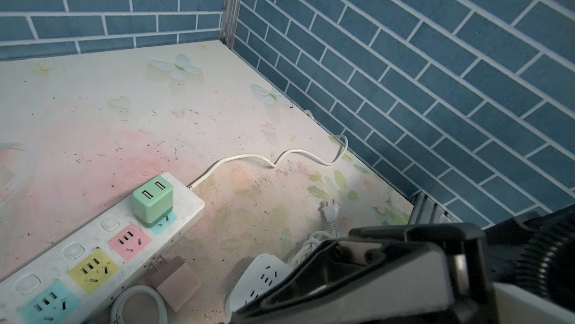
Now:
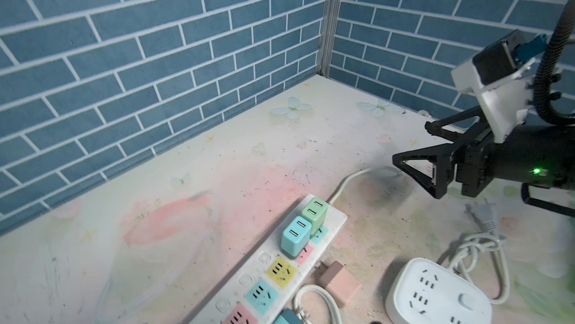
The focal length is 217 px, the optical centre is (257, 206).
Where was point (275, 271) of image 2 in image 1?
[85, 270]
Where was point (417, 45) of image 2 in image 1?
[309, 43]
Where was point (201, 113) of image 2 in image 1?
[31, 29]
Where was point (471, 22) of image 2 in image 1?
[348, 37]
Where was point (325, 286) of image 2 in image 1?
[157, 286]
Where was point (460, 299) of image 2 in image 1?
hidden
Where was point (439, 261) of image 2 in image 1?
[285, 257]
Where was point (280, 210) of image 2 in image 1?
[127, 187]
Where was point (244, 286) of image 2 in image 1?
[23, 294]
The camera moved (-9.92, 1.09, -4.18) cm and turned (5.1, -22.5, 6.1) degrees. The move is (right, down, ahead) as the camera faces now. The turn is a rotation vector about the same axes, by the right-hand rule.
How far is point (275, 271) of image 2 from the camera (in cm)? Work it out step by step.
In image 1: (85, 270)
Lens distortion: small
Corrected for the turn = (85, 270) rotated by (-5.1, 22.5, -6.1) degrees = (199, 289)
Parallax in x = 199 − 275 = -76 px
Pixels from centre = 199 − 257 = -58 px
Depth = (focal length × move right − pixels from centre × move ahead) / parallax = (217 × (-9.92) − (-58) × (-4.18)) / (-76) = (-2152.64 − 242.44) / (-76) = -2395.08 / (-76) = 31.5 cm
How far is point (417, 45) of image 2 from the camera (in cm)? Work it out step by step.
In image 1: (309, 43)
Lens distortion: small, but non-square pixels can throw off triangulation
Depth ≈ 57.1 cm
